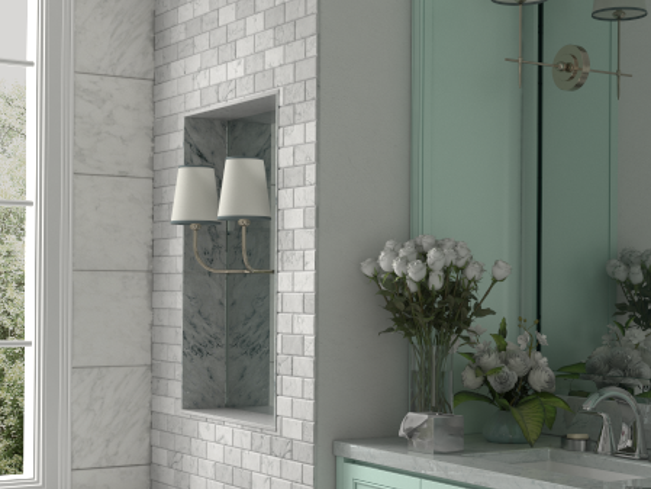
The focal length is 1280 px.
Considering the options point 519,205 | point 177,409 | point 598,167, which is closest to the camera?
point 598,167

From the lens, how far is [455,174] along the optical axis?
4214 millimetres

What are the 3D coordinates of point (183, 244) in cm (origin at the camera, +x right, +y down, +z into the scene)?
(-53, 0, 477)

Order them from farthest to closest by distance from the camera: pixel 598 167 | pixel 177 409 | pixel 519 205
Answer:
1. pixel 177 409
2. pixel 519 205
3. pixel 598 167

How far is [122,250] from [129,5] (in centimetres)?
95

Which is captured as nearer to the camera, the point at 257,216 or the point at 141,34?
the point at 257,216

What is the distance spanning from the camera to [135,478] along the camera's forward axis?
4946 mm

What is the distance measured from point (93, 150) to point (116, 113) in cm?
17

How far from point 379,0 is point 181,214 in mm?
1037

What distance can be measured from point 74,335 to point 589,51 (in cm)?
215

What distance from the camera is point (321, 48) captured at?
402 cm

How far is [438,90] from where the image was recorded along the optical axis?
4.18m

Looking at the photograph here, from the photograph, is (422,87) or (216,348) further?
(216,348)

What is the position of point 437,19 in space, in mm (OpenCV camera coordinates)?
(362, -727, 4192)

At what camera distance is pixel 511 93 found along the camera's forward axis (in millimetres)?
4348

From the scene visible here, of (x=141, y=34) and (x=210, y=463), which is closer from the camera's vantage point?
(x=210, y=463)

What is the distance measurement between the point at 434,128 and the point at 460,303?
623mm

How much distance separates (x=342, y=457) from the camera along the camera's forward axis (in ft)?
13.0

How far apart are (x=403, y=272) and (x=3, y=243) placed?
263 inches

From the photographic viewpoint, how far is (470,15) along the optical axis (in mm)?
4263

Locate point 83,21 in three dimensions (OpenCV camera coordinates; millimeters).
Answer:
(-917, -844, 4887)

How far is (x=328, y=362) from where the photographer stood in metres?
4.00

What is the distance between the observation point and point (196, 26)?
473 centimetres
